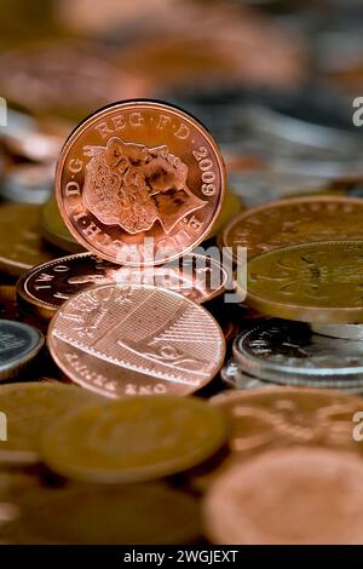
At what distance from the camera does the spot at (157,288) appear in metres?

About 0.21 meters.

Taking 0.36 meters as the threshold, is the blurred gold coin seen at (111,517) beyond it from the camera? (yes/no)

No.

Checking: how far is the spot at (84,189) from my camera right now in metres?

About 0.21 meters.

